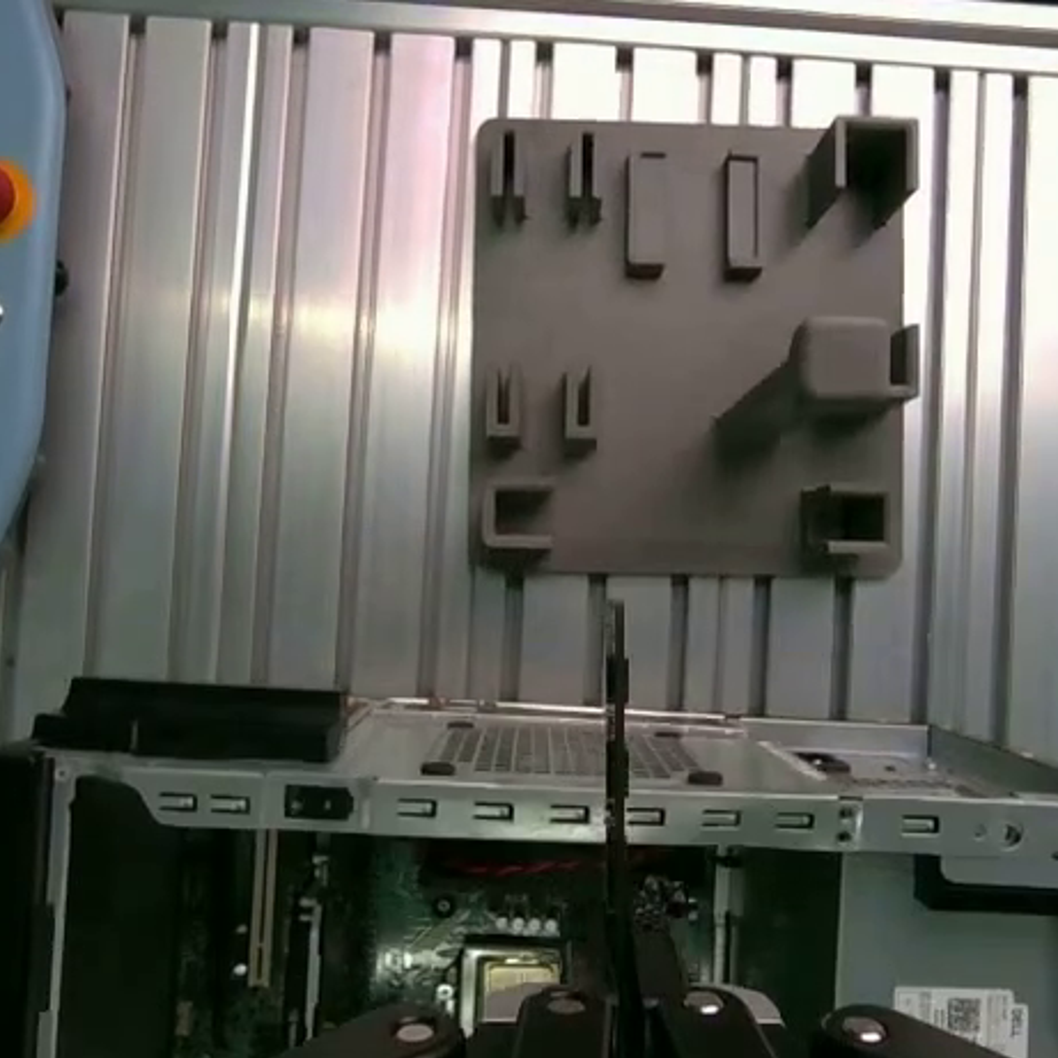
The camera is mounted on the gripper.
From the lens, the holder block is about 0.43 m away.
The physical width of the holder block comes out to 0.20 m.
